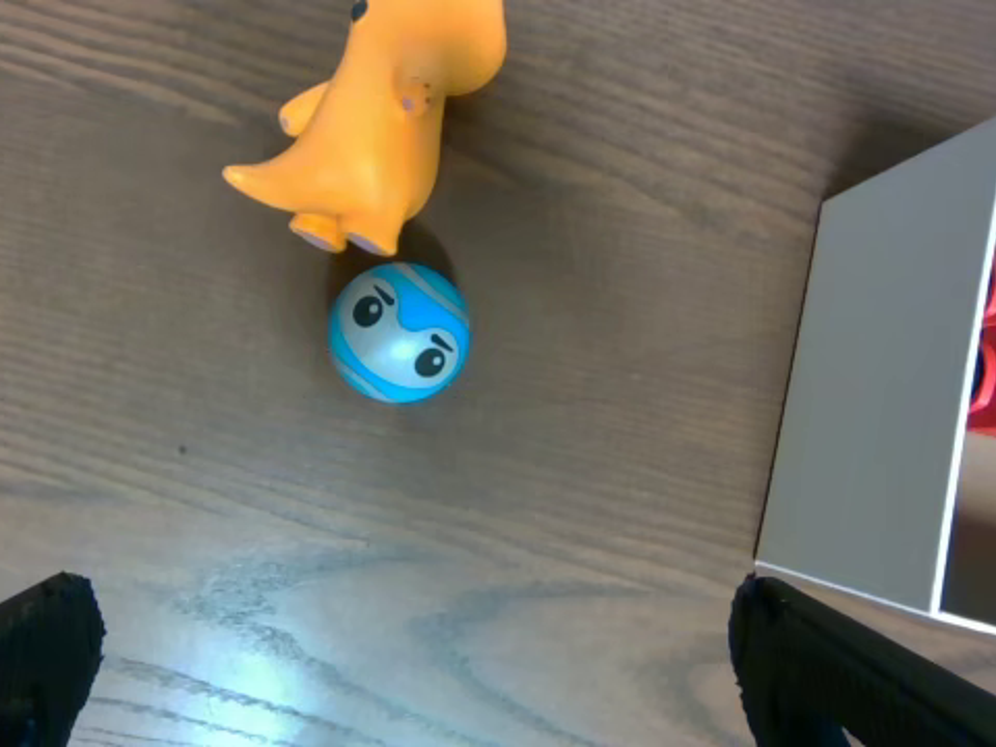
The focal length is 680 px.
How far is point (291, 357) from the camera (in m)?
0.312
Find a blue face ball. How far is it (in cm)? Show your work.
Position in the image: (399, 335)
Edge pixels: (399, 264), (399, 403)
Size in pixels = 403 - 264 = 139 px
Real size: about 5.5 cm
Distance from the camera = focal length * real size / size in pixels = 680 * 5.5 / 139 = 26.9 cm
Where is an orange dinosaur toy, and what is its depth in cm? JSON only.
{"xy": [349, 177], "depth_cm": 26.3}
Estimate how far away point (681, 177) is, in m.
0.336
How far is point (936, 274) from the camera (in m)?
0.252
